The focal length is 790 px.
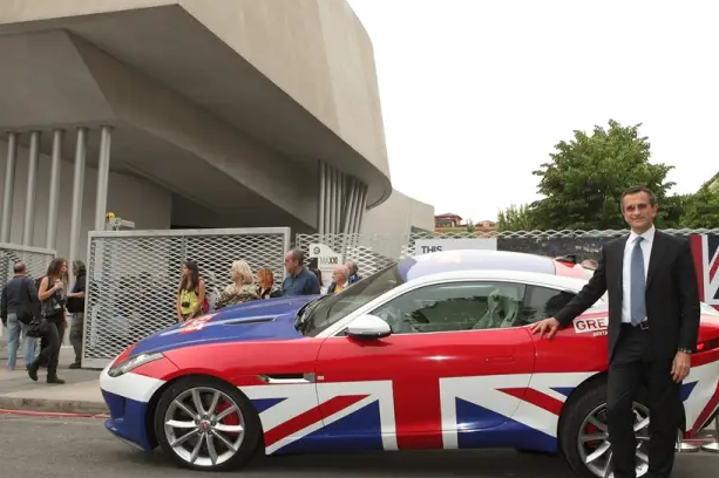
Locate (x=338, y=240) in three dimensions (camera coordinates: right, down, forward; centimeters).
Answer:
(-33, 3, 1238)

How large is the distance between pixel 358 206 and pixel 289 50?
13.2 metres

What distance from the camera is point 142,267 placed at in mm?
11612

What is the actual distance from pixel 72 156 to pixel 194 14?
869 cm

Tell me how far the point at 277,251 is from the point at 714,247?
18.7ft

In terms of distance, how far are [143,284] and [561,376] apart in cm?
780

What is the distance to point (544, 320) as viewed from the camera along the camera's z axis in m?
5.20

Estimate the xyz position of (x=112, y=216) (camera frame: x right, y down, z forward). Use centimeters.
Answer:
(-468, -43, 1468)

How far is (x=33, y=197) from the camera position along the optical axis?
801 inches

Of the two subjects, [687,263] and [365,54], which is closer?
[687,263]

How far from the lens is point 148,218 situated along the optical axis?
26495 mm

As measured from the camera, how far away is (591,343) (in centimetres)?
514

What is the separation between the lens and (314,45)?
2276 centimetres

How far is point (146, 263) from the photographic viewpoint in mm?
11612

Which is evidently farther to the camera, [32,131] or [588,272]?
[32,131]

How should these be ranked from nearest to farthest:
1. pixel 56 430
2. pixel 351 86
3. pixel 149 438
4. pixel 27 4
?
pixel 149 438, pixel 56 430, pixel 27 4, pixel 351 86

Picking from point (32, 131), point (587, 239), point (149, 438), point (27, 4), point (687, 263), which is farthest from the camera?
point (32, 131)

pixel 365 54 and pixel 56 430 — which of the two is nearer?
pixel 56 430

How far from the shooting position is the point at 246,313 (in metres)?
6.08

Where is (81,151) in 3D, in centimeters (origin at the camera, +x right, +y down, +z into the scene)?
(-695, -218, 1937)

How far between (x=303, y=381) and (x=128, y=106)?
49.1ft

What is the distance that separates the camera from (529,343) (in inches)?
204

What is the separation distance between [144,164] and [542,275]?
1968 cm
